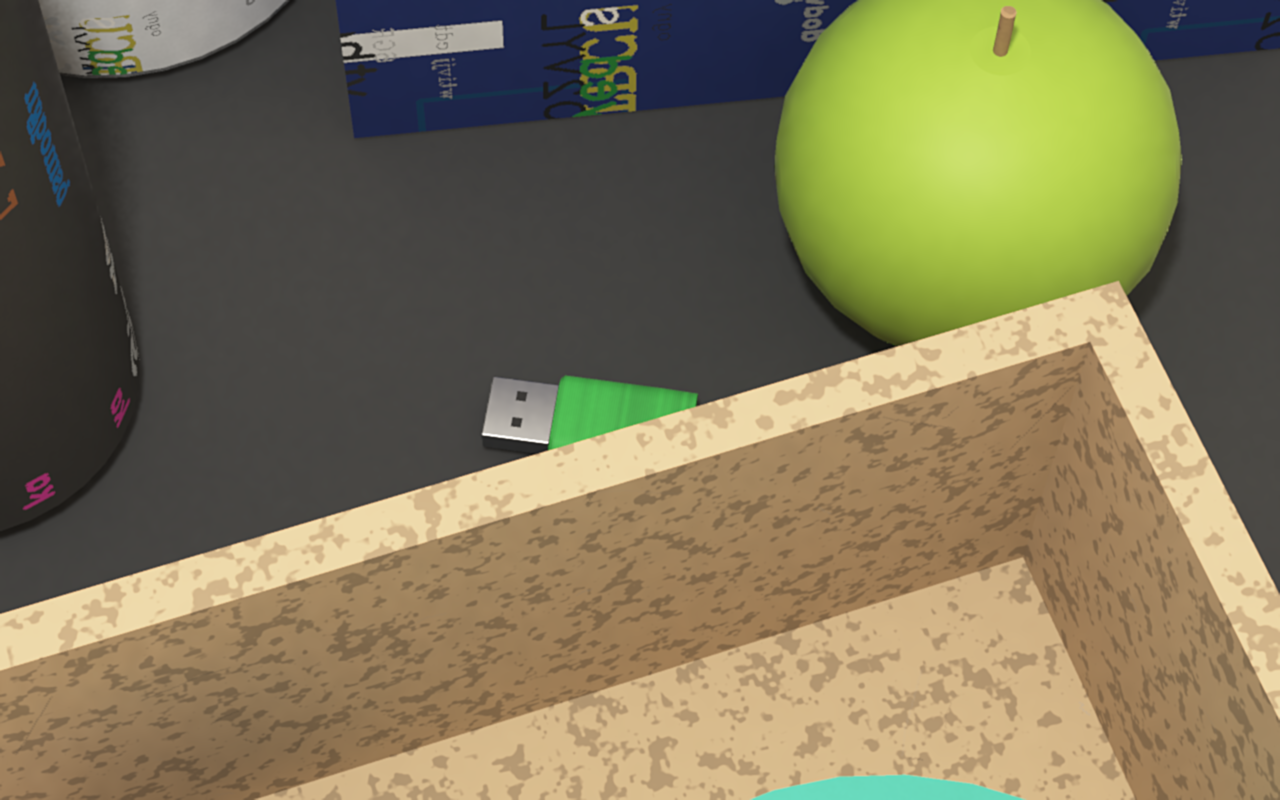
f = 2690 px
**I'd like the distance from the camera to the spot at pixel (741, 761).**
The spot at pixel (741, 761) sits about 44.2 cm away.

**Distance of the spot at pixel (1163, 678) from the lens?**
Maybe 40.9 cm.

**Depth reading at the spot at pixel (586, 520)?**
The spot at pixel (586, 520) sits about 39.2 cm away.

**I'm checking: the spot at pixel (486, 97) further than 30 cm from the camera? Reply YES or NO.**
YES

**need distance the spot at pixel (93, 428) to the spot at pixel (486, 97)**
roughly 9.9 cm

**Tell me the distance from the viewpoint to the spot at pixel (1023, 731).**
It's about 44.5 cm away.

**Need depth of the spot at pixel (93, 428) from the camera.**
About 45.3 cm.

